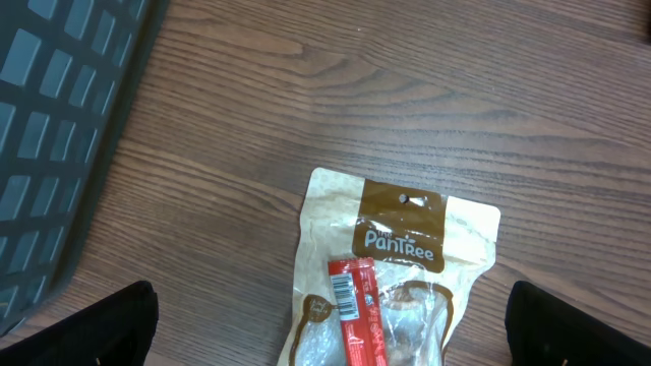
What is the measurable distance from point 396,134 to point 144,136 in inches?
8.33

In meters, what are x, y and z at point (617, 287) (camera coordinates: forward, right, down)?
(0.268, 0.239, 0.085)

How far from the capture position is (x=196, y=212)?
27.5cm

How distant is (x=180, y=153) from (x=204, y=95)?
5.3cm

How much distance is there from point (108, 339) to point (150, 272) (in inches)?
9.20

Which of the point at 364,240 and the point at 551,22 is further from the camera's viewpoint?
the point at 551,22

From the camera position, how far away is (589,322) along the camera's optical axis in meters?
0.07

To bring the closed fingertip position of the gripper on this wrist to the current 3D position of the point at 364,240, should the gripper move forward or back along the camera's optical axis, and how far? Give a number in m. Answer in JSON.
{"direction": "forward", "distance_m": 0.154}

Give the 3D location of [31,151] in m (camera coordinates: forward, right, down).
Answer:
(0.181, -0.164, -0.018)

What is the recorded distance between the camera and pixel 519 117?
27.4 centimetres

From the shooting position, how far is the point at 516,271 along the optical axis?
27.0cm

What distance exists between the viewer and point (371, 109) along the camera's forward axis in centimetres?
27.6

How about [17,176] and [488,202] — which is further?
[488,202]

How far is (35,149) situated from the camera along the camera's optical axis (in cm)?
18.3

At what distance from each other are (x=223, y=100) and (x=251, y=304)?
17.2 cm

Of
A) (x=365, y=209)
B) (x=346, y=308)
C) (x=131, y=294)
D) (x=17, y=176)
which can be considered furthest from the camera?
(x=365, y=209)

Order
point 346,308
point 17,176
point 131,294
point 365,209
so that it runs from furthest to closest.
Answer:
point 365,209 > point 346,308 > point 17,176 > point 131,294

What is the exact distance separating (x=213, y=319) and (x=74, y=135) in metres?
0.17

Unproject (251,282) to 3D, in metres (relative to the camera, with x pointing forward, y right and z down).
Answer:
(0.273, -0.062, 0.081)

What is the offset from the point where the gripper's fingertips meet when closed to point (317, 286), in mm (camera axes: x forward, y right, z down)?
(160, -6, 45)

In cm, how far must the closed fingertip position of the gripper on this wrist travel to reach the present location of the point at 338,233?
15.8

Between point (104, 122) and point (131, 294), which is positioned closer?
point (131, 294)

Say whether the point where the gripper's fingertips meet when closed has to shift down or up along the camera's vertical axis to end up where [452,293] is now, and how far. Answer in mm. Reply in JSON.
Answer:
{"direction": "down", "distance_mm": 49}

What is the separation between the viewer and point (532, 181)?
10.70 inches

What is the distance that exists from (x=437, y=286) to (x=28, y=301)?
0.28 metres

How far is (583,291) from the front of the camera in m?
0.27

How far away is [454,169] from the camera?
27.3 cm
